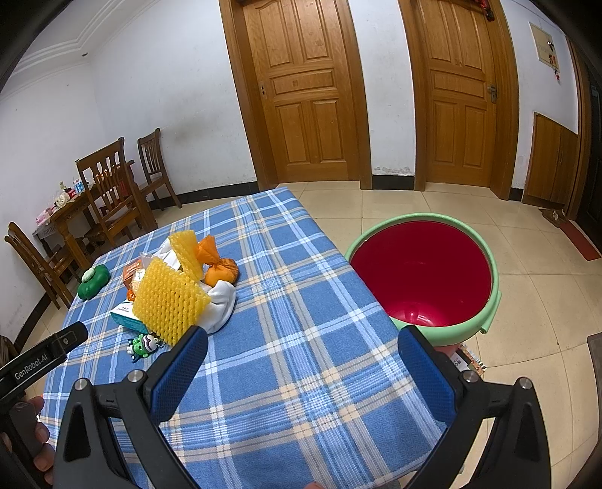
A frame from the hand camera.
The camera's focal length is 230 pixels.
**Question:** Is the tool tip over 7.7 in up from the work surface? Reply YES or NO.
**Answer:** NO

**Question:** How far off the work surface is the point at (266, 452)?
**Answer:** 0.0 in

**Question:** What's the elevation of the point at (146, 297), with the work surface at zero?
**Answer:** 2.3 in

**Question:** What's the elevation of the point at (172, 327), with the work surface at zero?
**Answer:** 1.1 in

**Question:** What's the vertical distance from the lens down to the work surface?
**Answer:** 7.3 in

